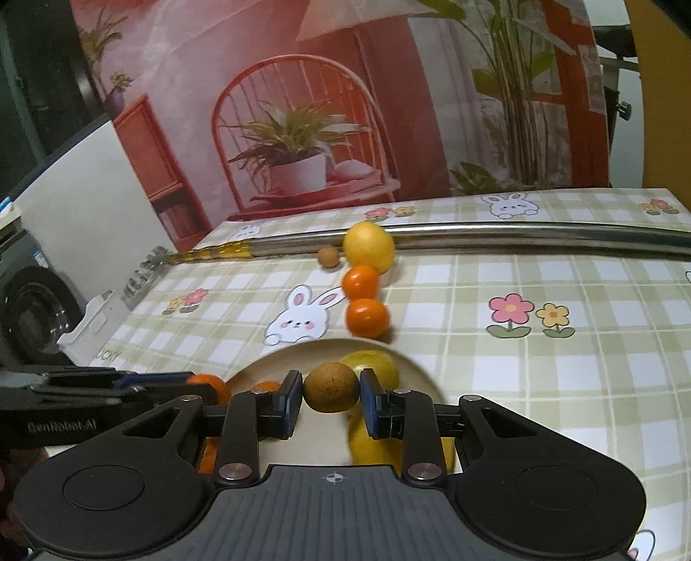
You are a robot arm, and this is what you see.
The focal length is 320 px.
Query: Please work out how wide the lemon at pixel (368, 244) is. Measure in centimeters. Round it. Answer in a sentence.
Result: For the lemon at pixel (368, 244), the width is 6 cm.
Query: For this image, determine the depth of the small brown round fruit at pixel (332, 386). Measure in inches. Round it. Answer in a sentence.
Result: The small brown round fruit at pixel (332, 386) is at a depth of 5 in.
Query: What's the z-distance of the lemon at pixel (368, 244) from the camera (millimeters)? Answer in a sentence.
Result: The estimated depth of the lemon at pixel (368, 244) from the camera is 348 mm.
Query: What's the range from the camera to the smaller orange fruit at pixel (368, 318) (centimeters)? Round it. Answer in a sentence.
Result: Measured from the camera, the smaller orange fruit at pixel (368, 318) is 28 cm away.
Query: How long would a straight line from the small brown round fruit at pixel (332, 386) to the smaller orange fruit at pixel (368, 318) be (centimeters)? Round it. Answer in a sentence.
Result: The direct distance between the small brown round fruit at pixel (332, 386) and the smaller orange fruit at pixel (368, 318) works out to 16 cm.
